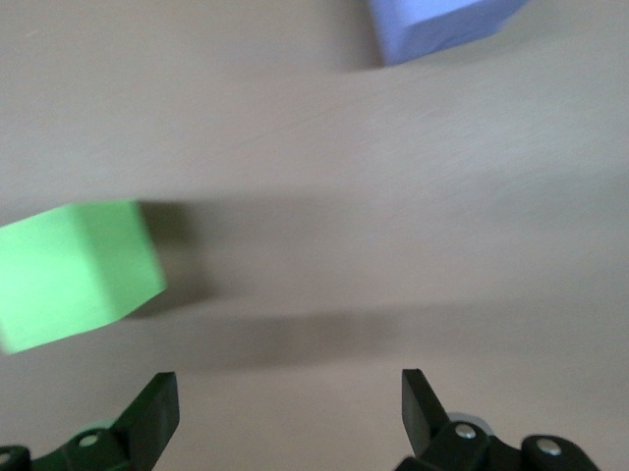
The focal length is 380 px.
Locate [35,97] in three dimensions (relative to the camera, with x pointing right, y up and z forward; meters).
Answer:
(-0.170, 0.085, 0.228)

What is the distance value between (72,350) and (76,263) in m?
0.112

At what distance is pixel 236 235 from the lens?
235 millimetres

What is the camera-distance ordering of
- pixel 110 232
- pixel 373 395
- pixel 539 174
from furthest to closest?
pixel 373 395 > pixel 539 174 > pixel 110 232

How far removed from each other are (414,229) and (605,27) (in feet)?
0.502

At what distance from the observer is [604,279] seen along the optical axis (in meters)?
0.230

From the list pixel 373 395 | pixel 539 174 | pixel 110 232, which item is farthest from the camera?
pixel 373 395

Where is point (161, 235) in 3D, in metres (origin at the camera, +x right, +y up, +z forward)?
(-0.097, 0.001, 0.237)

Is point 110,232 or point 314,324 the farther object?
point 314,324

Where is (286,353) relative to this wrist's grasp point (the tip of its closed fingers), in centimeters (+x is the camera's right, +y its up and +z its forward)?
(-0.9, -1.5, 8.0)

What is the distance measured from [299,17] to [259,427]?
0.841 feet

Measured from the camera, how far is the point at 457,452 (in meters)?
0.095

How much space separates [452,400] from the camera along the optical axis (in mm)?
244

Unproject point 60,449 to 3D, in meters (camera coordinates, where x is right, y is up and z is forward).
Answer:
(-0.068, -0.057, 0.100)

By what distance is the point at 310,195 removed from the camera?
9.05 inches

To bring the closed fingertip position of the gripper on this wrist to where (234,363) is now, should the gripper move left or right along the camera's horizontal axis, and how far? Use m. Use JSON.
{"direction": "left", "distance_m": 0.043}

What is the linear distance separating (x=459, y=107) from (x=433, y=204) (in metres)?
0.058

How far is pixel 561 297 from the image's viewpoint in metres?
0.233

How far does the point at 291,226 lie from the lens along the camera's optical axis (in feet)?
0.764

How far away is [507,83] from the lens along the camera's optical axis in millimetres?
217

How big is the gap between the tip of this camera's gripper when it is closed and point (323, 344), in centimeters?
8.0

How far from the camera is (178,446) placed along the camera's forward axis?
256 mm

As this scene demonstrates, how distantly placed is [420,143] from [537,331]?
0.138m

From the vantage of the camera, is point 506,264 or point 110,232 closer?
point 110,232

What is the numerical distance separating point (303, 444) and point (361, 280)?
0.119 meters

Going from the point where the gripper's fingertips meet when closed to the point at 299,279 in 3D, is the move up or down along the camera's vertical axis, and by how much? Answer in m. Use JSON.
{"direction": "up", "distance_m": 0.034}
